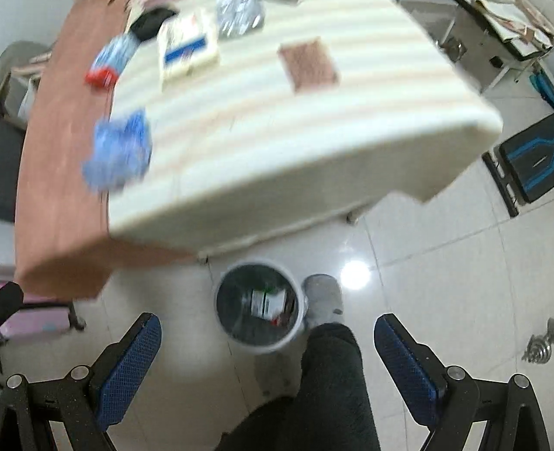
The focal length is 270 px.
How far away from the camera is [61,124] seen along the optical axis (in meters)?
0.308

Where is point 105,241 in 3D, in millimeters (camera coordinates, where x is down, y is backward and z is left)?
(16, -269, 202)

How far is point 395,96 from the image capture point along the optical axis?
9.04 inches

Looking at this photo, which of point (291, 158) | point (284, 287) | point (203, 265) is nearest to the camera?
point (291, 158)

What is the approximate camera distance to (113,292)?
1.010m

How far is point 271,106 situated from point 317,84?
2.08 inches

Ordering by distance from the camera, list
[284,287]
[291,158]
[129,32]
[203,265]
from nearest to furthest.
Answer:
[291,158]
[129,32]
[284,287]
[203,265]

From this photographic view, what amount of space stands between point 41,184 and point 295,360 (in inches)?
34.66

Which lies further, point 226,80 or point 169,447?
point 169,447

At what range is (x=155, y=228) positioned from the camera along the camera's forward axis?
0.932 feet

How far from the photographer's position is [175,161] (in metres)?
0.250

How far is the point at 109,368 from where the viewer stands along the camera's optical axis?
63mm

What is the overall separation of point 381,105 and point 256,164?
137mm

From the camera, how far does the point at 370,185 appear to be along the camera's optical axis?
1.077 feet

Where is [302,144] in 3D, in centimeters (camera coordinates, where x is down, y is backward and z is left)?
(-7.3, -23.3, -2.4)

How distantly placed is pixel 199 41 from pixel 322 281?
775 millimetres

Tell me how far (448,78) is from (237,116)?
24.5 centimetres

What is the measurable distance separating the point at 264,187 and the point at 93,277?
14.83 inches

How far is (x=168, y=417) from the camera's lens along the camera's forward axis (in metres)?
0.864

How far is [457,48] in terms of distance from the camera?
925mm

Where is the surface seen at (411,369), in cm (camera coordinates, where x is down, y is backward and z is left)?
(4.7, -7.1, -4.5)

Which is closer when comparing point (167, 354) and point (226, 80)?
point (226, 80)
